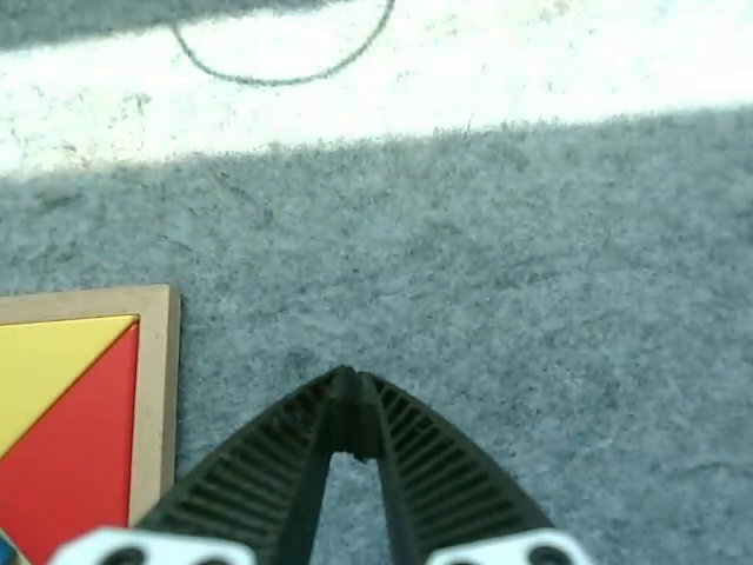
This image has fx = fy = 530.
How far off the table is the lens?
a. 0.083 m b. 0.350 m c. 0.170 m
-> c
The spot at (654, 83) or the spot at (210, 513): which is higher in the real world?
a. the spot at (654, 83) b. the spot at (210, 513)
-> b
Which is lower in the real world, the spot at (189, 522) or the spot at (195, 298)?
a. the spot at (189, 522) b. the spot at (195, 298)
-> b
